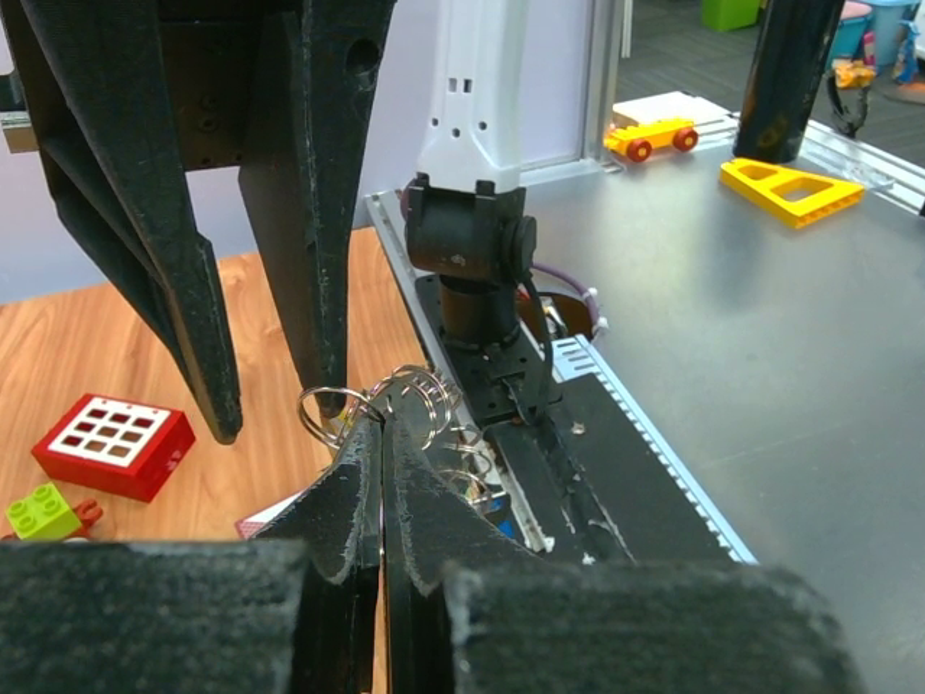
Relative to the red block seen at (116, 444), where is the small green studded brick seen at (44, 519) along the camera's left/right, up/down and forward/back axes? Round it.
2 cm left / 4 cm down / 6 cm back
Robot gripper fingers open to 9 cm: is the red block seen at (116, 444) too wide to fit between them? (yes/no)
No
